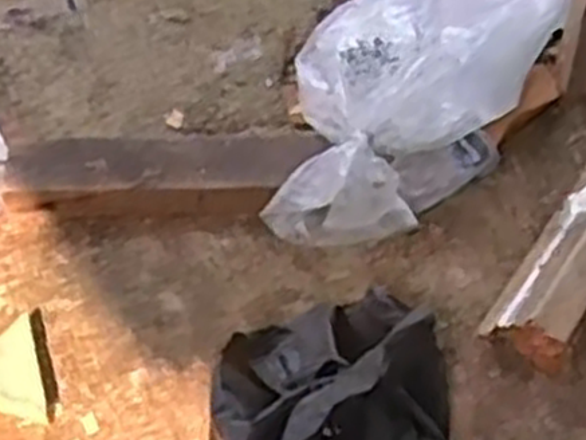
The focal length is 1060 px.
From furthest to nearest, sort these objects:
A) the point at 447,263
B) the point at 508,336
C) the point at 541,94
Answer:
the point at 541,94, the point at 447,263, the point at 508,336

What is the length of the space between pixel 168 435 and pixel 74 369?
8.8cm

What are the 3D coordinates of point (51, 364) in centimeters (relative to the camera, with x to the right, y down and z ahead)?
(-17.0, 10.2, 76.9)

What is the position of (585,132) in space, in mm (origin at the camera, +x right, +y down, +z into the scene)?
(266, -80, 942)

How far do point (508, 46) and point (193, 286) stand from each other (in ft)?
1.06

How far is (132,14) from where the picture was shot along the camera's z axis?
104.8 cm

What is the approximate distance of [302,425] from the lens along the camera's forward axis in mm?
595

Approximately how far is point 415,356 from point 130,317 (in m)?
0.23

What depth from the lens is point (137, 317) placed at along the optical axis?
2.636 feet

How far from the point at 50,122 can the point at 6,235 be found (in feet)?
0.42

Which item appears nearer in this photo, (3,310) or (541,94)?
(3,310)

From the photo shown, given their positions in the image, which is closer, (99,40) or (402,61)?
(402,61)

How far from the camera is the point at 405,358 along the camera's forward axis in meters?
0.68

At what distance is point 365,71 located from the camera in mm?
827

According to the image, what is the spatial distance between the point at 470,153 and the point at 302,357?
0.28 m

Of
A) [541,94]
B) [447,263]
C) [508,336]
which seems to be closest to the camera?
[508,336]

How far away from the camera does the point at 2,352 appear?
76.1 cm

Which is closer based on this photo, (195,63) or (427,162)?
(427,162)

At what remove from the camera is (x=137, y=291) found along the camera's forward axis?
2.693 feet

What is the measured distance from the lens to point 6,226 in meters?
0.86

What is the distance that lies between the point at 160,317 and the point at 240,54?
0.32m

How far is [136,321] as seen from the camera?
0.80 m

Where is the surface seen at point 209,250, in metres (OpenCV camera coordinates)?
(-0.065, 0.024, 0.848)
